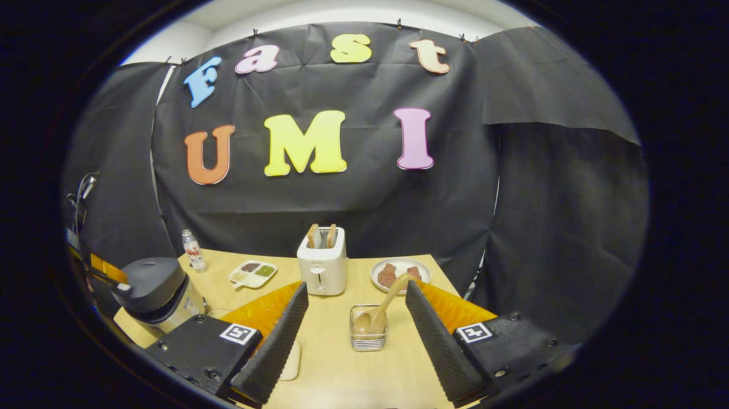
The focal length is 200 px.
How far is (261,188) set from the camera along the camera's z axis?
2.520 feet

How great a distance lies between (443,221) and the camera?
2.915 ft

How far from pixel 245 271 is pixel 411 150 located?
2.825 feet

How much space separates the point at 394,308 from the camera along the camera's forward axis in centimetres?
46.4

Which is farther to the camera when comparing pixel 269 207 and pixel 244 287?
pixel 269 207

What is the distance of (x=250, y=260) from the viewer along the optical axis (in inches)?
25.92

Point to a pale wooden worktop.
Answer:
(341, 375)

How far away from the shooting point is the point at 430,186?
2.784ft

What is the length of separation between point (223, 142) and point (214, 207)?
1.131 feet

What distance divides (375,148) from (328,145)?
0.644ft

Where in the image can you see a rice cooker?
(156, 293)

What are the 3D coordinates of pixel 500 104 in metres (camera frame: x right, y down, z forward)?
(0.644, -0.533, 0.632)

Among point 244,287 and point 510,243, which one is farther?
point 510,243

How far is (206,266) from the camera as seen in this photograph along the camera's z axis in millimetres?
546

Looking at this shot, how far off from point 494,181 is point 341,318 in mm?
941

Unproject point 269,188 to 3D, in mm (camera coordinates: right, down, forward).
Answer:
(-405, -78, 777)

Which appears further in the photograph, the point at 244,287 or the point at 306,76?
the point at 306,76

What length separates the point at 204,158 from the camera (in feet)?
2.195

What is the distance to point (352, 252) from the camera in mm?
882
